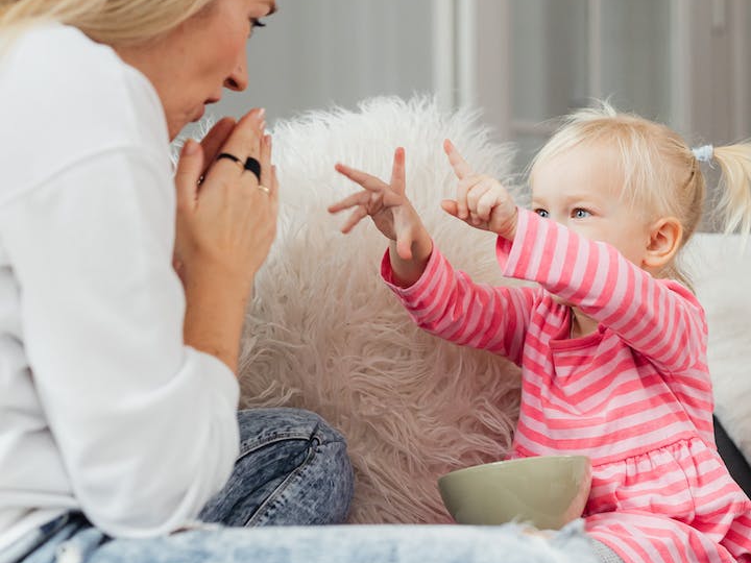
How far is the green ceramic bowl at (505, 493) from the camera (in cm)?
143.6
